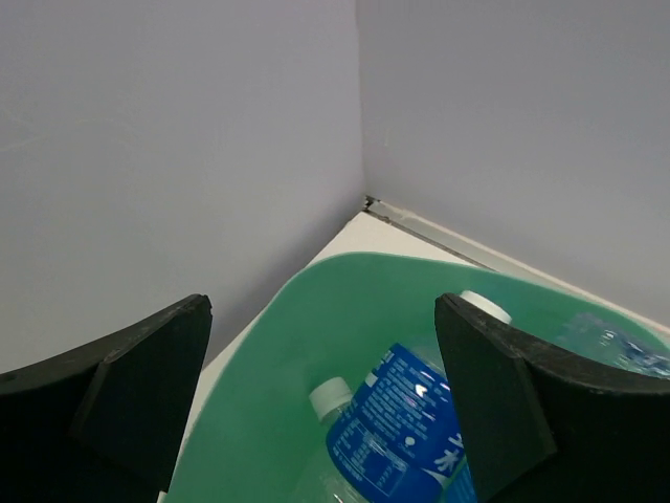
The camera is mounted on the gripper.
**Question:** Estimate how far the spot at pixel (70,203) lies from the bin at (263,378) in the physical scene. A rough figure will do.
**Answer:** 20 cm.

**Question:** The spot at pixel (466,246) is how far from the camera? A rough figure will do.
**Answer:** 57 cm.

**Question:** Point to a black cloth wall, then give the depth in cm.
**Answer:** Not visible.

